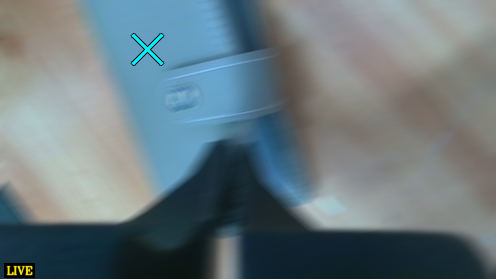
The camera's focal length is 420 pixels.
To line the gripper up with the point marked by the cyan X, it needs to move 3.3 cm left.
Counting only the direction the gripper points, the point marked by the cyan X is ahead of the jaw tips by 3.6 cm.
